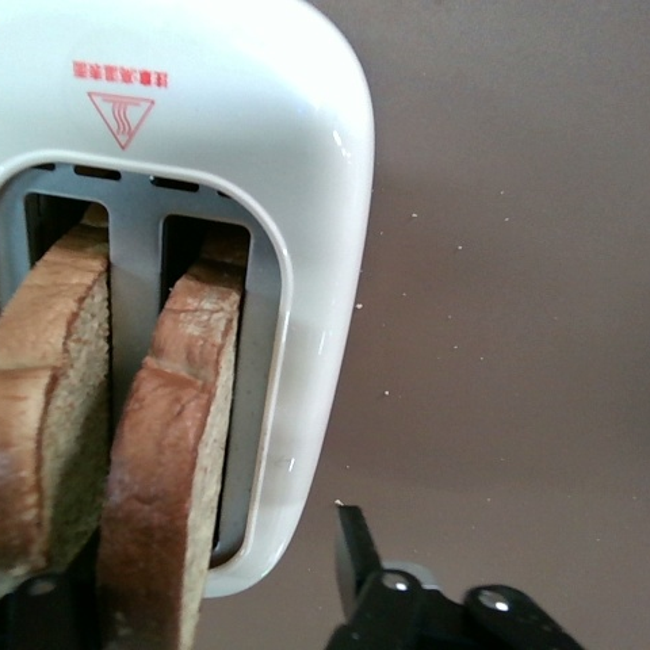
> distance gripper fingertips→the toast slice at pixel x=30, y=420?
3.0 inches
